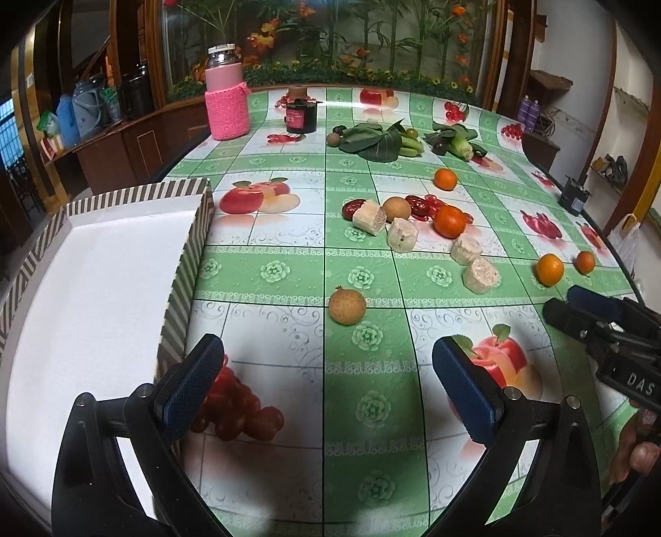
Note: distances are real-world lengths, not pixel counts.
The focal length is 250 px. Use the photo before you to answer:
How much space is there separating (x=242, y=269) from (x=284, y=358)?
0.084m

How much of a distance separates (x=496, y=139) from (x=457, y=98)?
868 millimetres

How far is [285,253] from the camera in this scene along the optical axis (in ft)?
0.689

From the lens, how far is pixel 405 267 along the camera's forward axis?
0.670 ft

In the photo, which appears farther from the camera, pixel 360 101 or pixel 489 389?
pixel 360 101

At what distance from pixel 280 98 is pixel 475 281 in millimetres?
558

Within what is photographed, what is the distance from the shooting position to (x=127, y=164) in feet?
3.128

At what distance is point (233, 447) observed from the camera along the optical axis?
0.356 ft

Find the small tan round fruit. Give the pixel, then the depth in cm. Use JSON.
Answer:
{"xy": [347, 306], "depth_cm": 15.5}

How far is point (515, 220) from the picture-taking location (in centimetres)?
26.9

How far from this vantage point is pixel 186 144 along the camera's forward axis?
39.0 centimetres

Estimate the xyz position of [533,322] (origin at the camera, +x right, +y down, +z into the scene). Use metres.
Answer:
(0.180, 0.046, 0.165)

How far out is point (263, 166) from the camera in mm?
318

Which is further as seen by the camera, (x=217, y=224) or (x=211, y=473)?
(x=217, y=224)

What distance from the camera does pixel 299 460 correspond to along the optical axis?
10.7cm

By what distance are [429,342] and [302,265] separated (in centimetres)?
11.1

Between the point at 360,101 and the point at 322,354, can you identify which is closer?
the point at 322,354

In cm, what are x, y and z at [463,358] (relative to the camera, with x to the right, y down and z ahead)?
(5.4, 3.5, 8.7)
